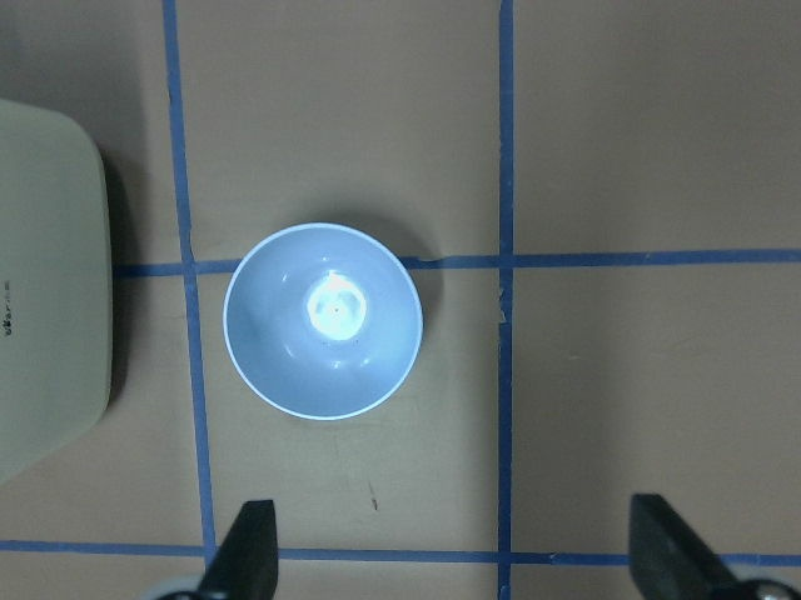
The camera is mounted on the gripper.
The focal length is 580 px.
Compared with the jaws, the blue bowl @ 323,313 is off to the left.
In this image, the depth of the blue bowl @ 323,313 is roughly 438 millimeters.
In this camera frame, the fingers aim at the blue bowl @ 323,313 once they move up.
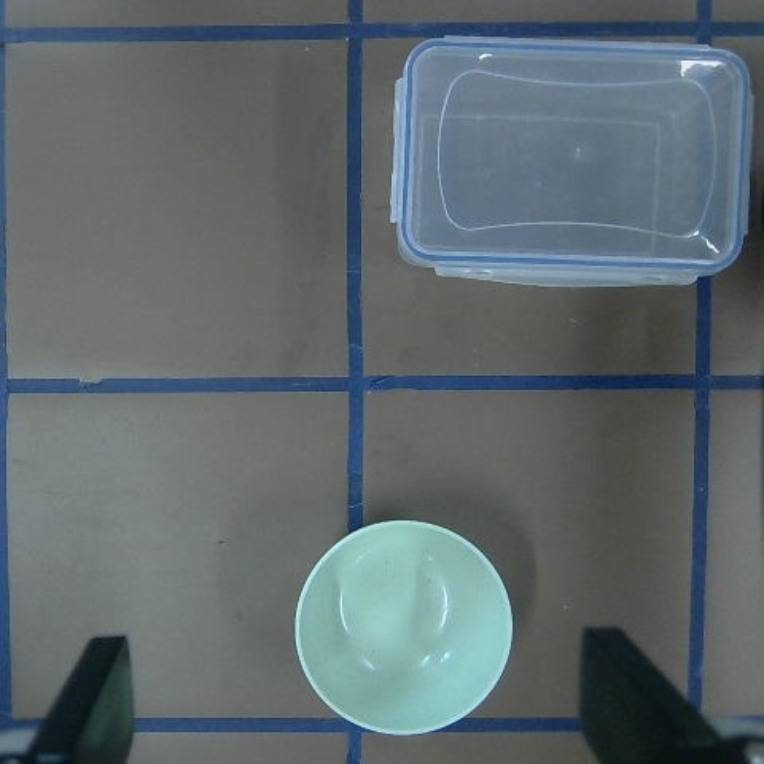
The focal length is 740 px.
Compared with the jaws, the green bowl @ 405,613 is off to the right.
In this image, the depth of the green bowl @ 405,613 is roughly 503 millimeters.
